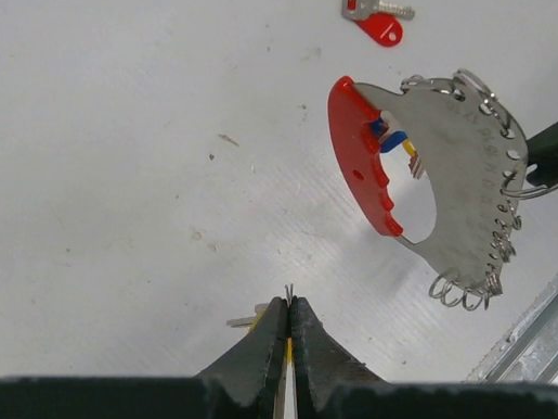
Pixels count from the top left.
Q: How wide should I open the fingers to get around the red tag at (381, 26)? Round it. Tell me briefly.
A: The real-world width of the red tag at (381, 26) is close to 3 cm.
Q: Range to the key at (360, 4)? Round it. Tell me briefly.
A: The camera sees the key at (360, 4) at a depth of 30 cm.
